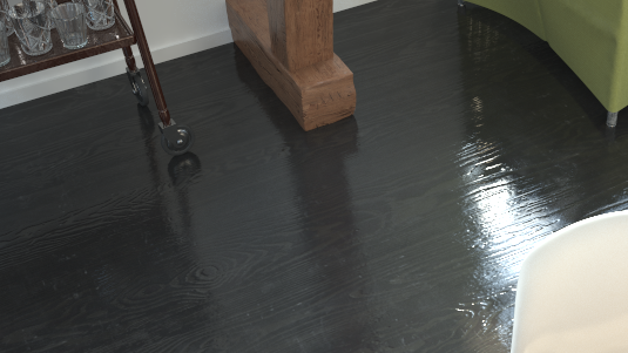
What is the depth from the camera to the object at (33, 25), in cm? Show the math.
Edges: (23, 3), (44, 54)
True span across the view ≈ 14.4 cm
Span in the image = √((44 − 23)² + (54 − 3)²) = 55 px
Focal length ≈ 1040 px
Distance = focal length × true span / span in the image = 1040 × 14.4 / 55 = 272.3 cm
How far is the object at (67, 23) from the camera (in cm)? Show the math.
Edges: (65, 2), (74, 49)
True span across the view ≈ 12.6 cm
Span in the image = √((74 − 65)² + (49 − 2)²) = 48 px
Distance = focal length × true span / span in the image = 1040 × 12.6 / 48 = 273.0 cm
